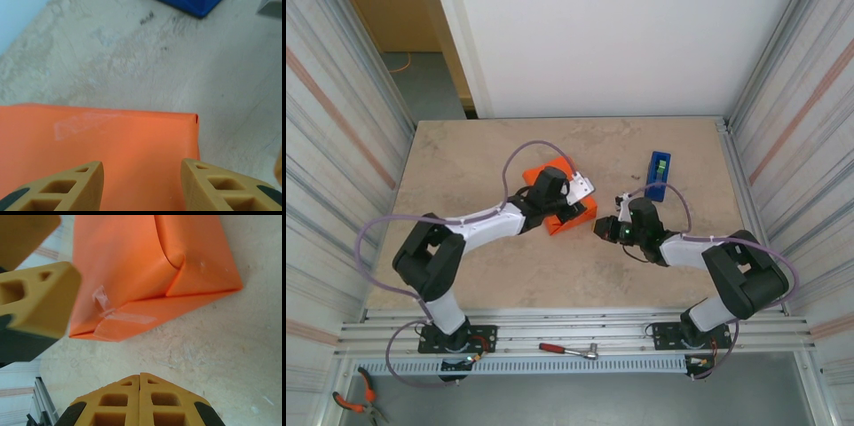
Question: If you want to line up with the flat orange paper at (110, 140), is it a left or a right move? Answer in a sentence.
Answer: Horizontally, the flat orange paper at (110, 140) is offset from the gripper to the left.

Question: Going 1 in along the direction the fingers point: short of the flat orange paper at (110, 140) still?
Answer: Yes.

